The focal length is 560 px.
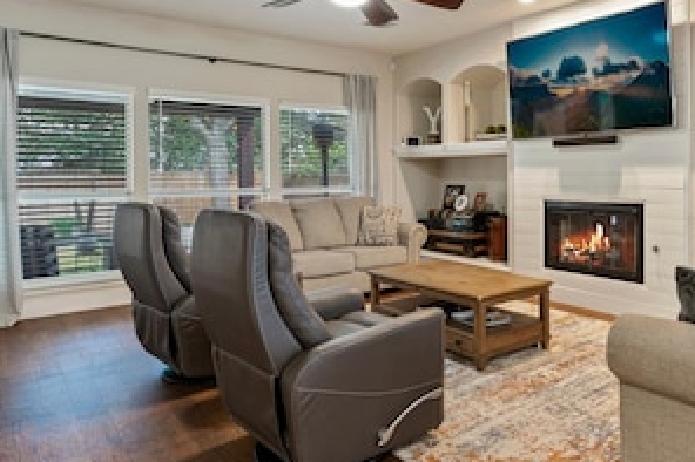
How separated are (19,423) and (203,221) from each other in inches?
65.7

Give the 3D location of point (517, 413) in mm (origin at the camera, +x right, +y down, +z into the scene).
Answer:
(871, 896, 2775)

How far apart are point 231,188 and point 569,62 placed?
366cm

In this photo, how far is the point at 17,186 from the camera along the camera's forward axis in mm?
5204

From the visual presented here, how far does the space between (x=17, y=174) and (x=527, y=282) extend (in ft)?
13.8

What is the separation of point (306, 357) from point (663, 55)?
343 centimetres

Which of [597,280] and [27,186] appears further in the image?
[27,186]

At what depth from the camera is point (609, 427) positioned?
255 centimetres

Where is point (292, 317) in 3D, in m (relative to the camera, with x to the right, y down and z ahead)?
(-0.17, 0.31, 2.23)

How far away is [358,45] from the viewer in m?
6.46

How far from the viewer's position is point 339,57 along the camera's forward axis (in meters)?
6.55

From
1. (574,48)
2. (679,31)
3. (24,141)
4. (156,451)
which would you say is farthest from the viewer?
(24,141)

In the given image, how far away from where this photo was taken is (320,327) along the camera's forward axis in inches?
89.7

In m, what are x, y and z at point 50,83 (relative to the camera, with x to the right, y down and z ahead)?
(-2.44, -1.31, 5.29)

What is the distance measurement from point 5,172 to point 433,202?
440 centimetres

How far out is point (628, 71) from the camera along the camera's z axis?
4.01 m

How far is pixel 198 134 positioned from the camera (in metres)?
5.98

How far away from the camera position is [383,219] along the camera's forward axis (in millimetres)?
5790

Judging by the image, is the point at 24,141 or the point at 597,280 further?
the point at 24,141

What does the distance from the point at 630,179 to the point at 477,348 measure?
210 cm

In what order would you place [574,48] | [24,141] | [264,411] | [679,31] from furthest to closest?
[24,141] → [574,48] → [679,31] → [264,411]

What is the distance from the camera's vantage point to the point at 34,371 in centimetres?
403

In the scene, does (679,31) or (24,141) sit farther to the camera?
(24,141)
